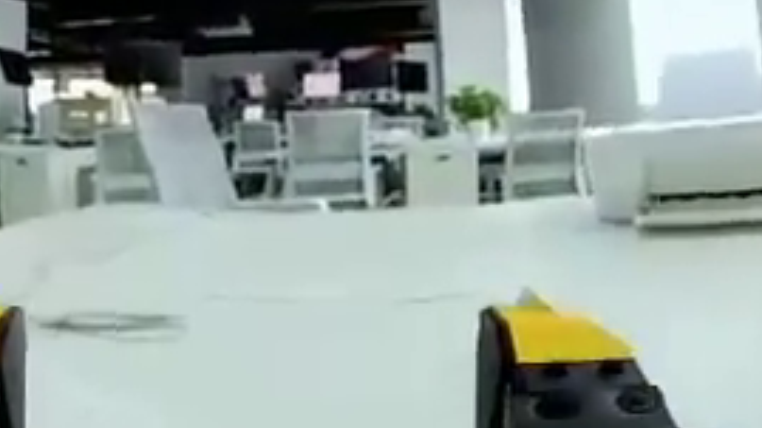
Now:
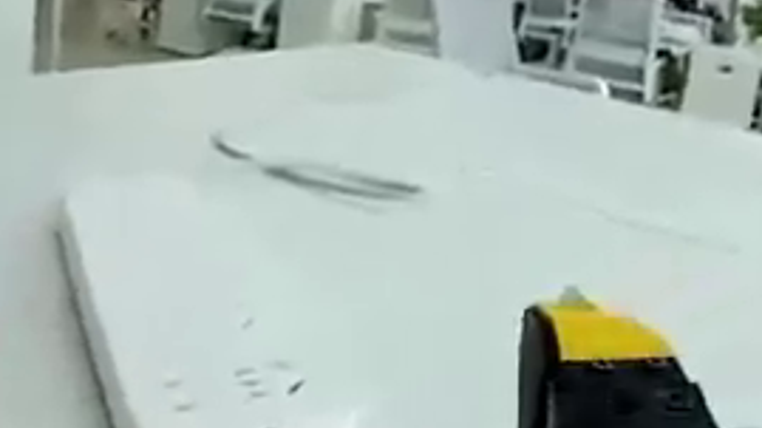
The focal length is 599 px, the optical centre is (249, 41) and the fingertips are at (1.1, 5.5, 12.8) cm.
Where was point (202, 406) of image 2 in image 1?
out of view
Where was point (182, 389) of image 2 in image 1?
out of view
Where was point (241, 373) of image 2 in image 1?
out of view
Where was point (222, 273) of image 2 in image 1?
[59, 390]
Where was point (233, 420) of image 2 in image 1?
out of view
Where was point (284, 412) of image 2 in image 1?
out of view
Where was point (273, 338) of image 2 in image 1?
[111, 424]
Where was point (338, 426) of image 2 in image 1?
out of view
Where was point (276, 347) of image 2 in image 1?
out of view
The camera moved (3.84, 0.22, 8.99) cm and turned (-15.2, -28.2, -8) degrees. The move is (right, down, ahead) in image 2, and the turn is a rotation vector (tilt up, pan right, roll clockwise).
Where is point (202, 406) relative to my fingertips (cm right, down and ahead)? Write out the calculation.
Same point in image 1: out of view, so can't triangulate
Estimated depth ≈ 15.7 cm
Right of the camera ≈ -1.4 cm
Down from the camera ≈ 11.1 cm
Offset = (right, down, depth) − fingertips = (-1.4, 11.1, 15.7) − (1.1, 5.5, 12.8) = (-2.5, 5.6, 2.9) cm
Between the fingers? no
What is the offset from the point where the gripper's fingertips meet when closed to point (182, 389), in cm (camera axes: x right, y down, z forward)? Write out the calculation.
Same point in image 1: out of view, so can't triangulate
Estimated depth ≈ 16.3 cm
Right of the camera ≈ -2.1 cm
Down from the camera ≈ 10.8 cm
Offset = (right, down, depth) − fingertips = (-2.1, 10.8, 16.3) − (1.1, 5.5, 12.8) = (-3.2, 5.3, 3.5) cm
Between the fingers? no
